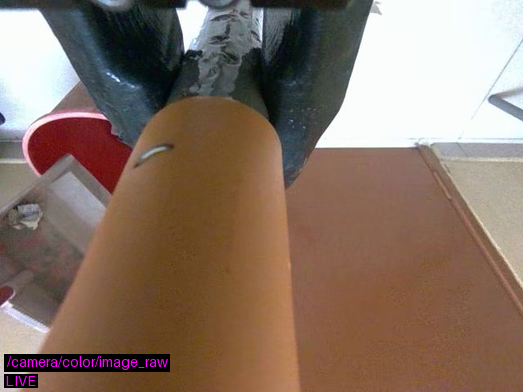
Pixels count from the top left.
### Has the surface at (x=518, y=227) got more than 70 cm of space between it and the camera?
yep

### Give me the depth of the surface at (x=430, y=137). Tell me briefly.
Maybe 104.2 cm.

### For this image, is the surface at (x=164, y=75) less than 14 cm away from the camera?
yep

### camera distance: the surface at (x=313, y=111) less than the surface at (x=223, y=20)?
yep

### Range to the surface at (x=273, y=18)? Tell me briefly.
Roughly 6.5 cm from the viewpoint.

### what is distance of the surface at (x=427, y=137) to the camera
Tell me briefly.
It's about 104.4 cm away.

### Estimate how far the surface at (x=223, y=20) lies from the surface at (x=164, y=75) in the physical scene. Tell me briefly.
roughly 3.0 cm

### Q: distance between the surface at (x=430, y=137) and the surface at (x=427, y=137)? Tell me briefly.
The distance is about 1.0 cm.

